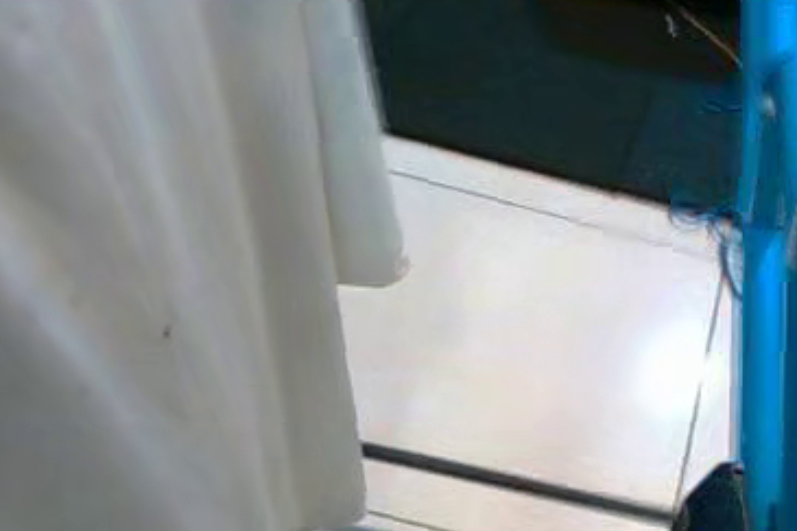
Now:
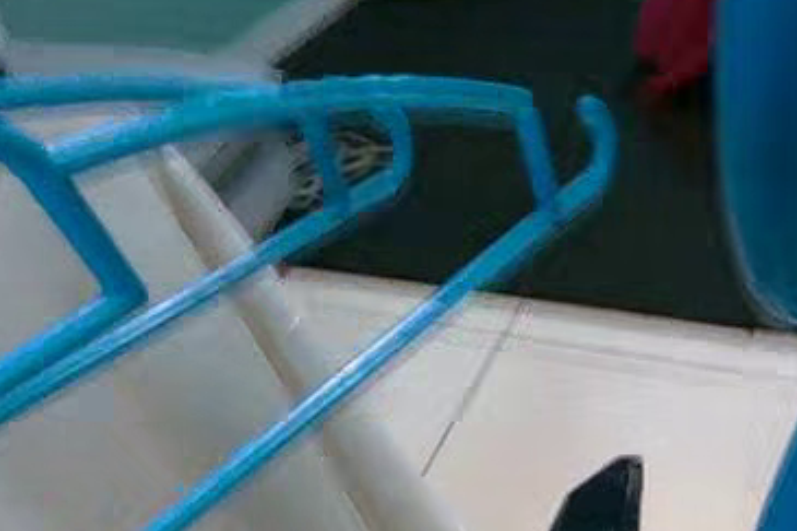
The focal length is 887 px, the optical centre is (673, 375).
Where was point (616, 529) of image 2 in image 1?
on the gripper
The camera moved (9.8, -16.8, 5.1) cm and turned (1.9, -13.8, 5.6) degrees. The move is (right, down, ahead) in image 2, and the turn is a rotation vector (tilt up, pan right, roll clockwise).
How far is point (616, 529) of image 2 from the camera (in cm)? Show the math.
In image 1: it moves with the camera, so can't triangulate
Estimated depth ≈ 9.0 cm
